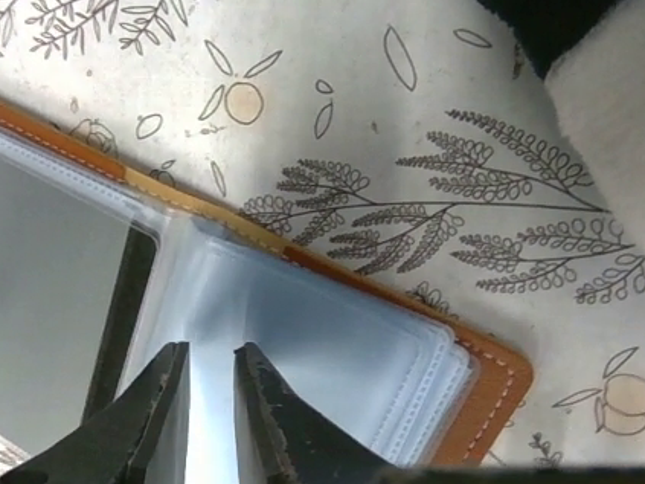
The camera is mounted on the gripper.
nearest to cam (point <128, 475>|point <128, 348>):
point <128, 475>
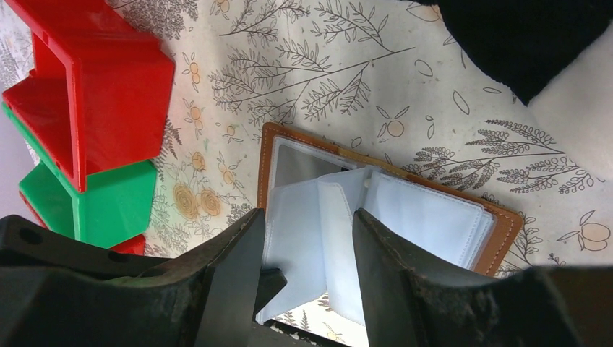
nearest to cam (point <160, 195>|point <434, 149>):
point <434, 149>
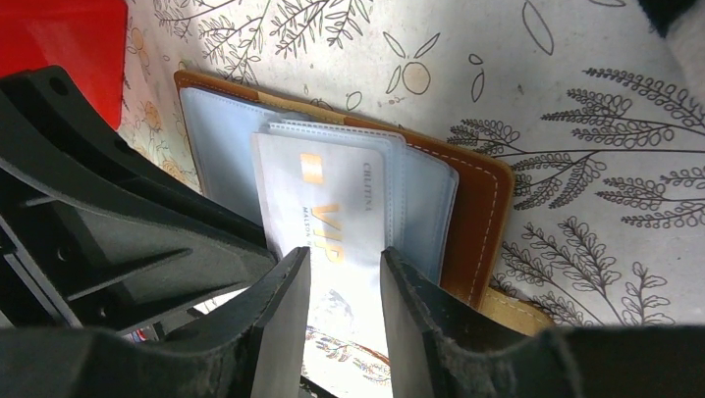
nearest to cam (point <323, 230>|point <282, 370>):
point <282, 370>
